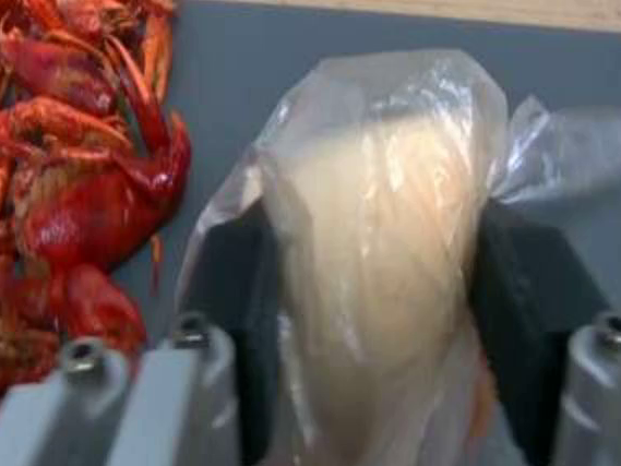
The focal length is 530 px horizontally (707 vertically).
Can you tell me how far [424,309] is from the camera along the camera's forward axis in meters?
0.102

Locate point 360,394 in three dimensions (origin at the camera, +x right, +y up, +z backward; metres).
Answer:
(0.009, -0.022, -0.099)

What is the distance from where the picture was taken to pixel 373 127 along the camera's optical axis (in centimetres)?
11.3

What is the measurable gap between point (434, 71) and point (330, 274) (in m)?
0.050

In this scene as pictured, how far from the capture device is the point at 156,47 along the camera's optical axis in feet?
0.754

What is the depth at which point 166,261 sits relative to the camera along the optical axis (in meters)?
0.175

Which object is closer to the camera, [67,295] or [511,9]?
[67,295]

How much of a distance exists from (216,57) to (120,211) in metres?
0.100

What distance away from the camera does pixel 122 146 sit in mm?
176

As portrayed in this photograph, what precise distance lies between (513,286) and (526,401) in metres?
0.015

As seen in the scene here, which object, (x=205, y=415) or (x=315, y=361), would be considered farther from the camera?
(x=315, y=361)

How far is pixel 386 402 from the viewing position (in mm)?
100

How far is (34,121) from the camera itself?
177mm

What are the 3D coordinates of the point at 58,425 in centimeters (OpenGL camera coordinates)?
(-3.2, -1.9, -7.0)

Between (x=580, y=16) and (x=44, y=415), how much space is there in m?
0.270

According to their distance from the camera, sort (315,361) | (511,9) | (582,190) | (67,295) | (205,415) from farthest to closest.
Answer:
(511,9)
(582,190)
(67,295)
(315,361)
(205,415)

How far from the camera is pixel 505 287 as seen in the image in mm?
93

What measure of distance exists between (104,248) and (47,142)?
3.9 centimetres

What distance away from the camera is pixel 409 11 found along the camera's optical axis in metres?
0.265

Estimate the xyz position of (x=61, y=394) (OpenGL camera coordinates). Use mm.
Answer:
(-33, -16, -72)

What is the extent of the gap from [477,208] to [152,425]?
2.89 inches

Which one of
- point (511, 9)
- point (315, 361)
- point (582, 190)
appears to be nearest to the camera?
point (315, 361)
